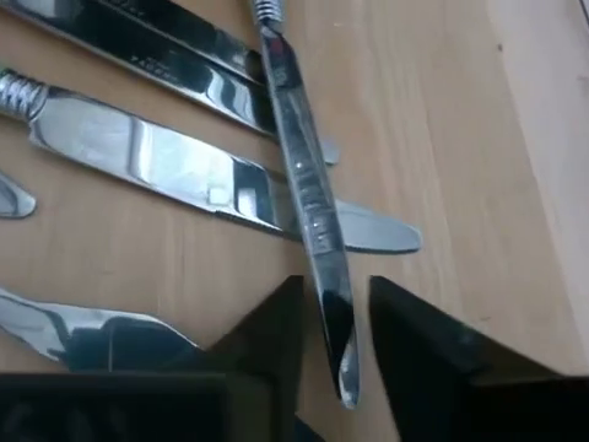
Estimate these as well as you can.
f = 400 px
### Which one's further back, pixel x=152, y=38 or pixel x=20, y=294?
Pixel x=152, y=38.

### Are the camera and pixel x=384, y=330 more than 50 mm apart? Return a boolean.
True

### Check: pixel x=365, y=399 nearer than 60 mm to camera? Return a boolean.
False

### how far away is pixel x=152, y=38 from pixel x=275, y=340
82 mm.

### Is pixel x=560, y=334 less than 60 mm out from the lens? Return a boolean.
False

### Which sits further from the lens, pixel x=275, y=340 or pixel x=44, y=81?
Pixel x=44, y=81.

### Estimate the distance that separates pixel x=44, y=81 and pixel x=560, y=334.
162 mm.

